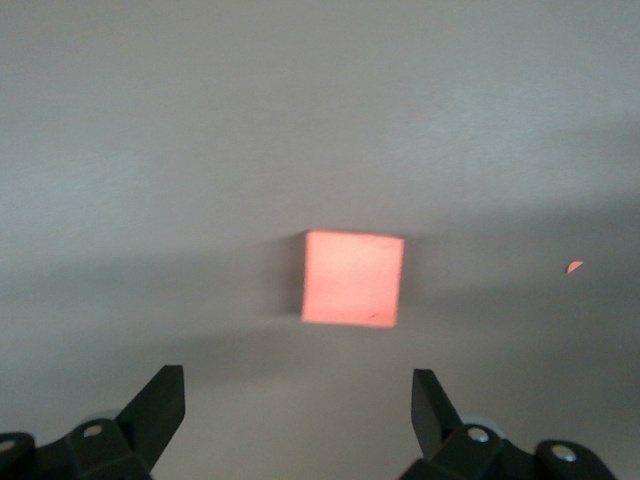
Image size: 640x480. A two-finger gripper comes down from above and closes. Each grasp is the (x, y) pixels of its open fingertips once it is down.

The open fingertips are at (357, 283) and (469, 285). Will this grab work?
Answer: No

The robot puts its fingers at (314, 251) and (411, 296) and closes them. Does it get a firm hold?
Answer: No

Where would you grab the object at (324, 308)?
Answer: [[291, 270], [405, 276]]

